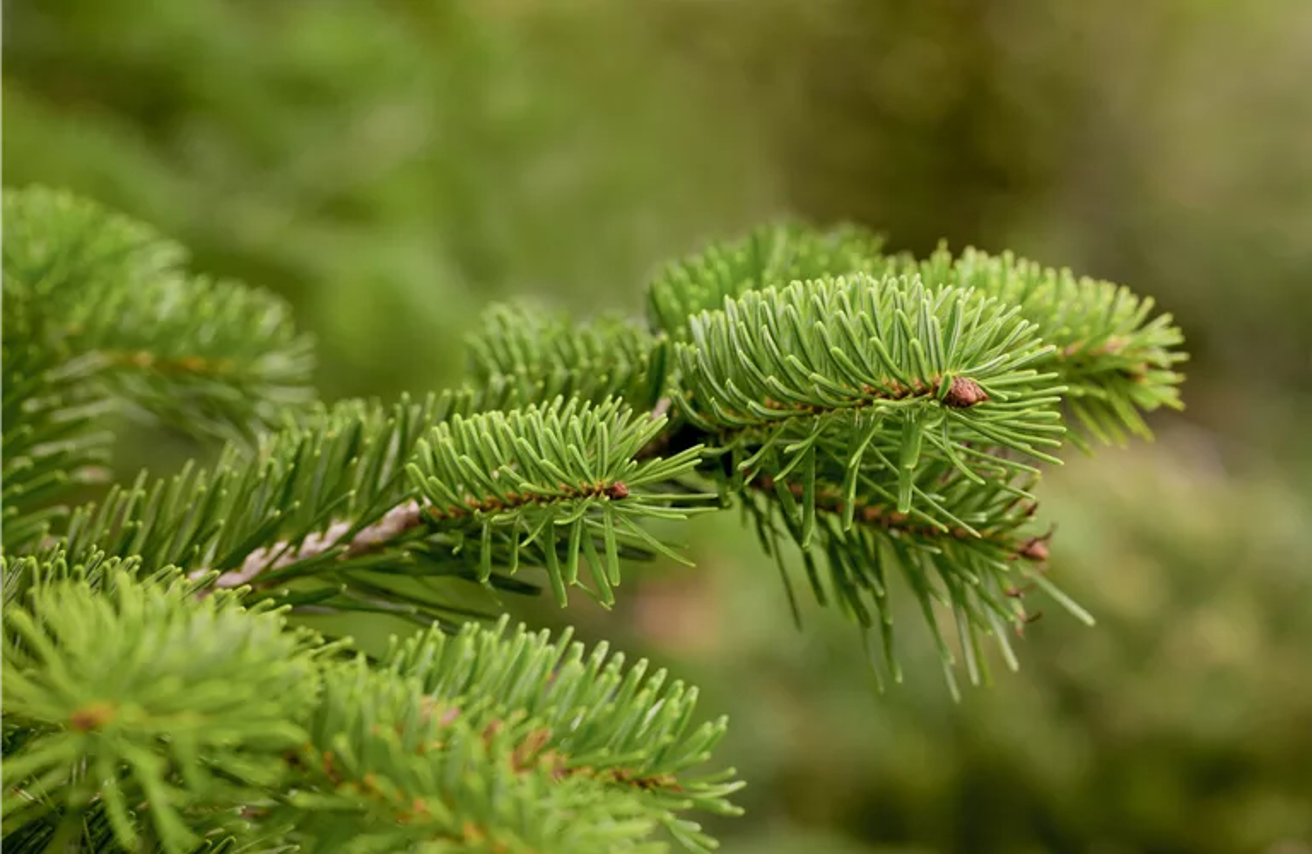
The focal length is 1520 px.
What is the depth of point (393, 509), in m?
0.318
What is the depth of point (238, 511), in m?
0.320
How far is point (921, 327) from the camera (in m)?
0.271
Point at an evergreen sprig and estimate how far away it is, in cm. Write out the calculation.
Location: (865, 381)
Endpoints: (680, 378), (1060, 388)
Span in the image = sqrt((1060 - 680)^2 + (388 - 378)^2) = 380 px
True span ≈ 7.0 cm
Distance = focal length * true span / span in the image = 1520 * 7.0 / 380 = 28.0 cm
